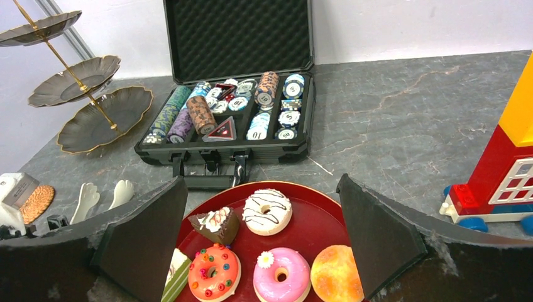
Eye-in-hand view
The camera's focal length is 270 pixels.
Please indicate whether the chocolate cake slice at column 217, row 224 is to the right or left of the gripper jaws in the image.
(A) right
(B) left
B
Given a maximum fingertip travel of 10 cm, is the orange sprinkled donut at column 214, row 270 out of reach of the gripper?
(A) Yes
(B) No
A
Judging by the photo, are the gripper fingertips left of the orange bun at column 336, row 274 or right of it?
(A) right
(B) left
B
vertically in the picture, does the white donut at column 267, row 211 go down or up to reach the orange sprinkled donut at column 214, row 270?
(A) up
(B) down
B
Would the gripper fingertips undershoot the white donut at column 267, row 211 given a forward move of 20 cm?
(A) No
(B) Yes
A
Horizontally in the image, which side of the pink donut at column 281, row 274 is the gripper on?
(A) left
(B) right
A
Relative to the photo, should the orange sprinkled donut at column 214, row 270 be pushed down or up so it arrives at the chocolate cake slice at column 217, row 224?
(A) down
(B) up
B
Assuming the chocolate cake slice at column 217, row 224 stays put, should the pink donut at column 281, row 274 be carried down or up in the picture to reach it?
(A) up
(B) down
A
